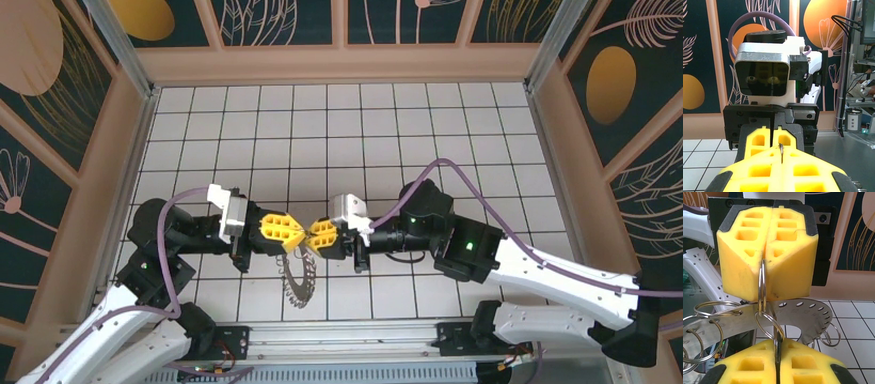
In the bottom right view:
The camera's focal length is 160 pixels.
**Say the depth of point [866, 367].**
The depth is 17.5 inches.

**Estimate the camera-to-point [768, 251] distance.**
Somewhere near 2.6 inches.

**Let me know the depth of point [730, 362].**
Point [730, 362] sits about 2.6 inches away.

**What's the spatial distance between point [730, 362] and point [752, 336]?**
It's about 18.1 inches.

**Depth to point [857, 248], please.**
The camera is 25.7 inches from point [857, 248].

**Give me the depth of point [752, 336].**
Roughly 19.8 inches.

